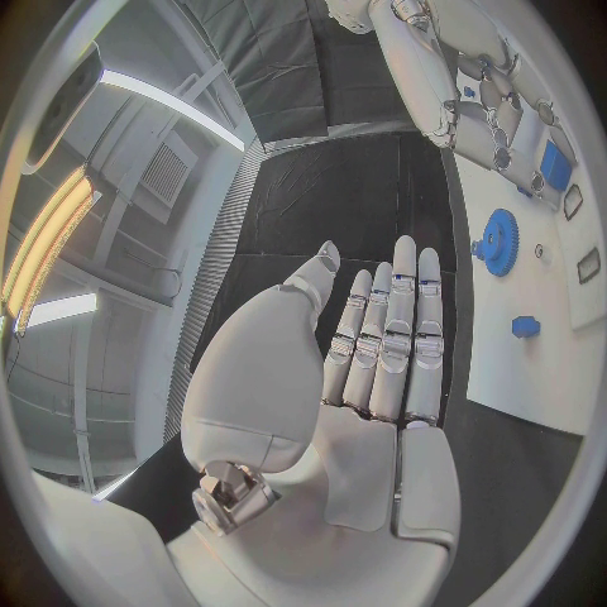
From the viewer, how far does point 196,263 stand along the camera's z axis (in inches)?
57.45

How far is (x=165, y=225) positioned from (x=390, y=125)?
237.7cm

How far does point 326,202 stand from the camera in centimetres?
85.0

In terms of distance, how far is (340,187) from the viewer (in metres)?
0.826

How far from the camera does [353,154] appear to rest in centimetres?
83.4

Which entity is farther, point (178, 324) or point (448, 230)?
point (178, 324)

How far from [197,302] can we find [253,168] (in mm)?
1073

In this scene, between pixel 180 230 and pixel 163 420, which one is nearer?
pixel 163 420

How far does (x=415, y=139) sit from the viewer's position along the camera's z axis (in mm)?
669

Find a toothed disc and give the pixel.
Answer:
(498, 242)

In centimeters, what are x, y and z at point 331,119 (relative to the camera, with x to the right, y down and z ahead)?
(18.0, -102.8, 91.2)

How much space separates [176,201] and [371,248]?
2.287m

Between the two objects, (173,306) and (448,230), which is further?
(173,306)

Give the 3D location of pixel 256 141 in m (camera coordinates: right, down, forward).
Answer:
(-0.532, -1.410, 1.471)

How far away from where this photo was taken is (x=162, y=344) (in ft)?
4.784

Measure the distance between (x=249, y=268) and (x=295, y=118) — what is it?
0.904m

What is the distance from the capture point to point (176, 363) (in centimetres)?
131.6

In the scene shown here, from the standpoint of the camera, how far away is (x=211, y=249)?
4.489 feet
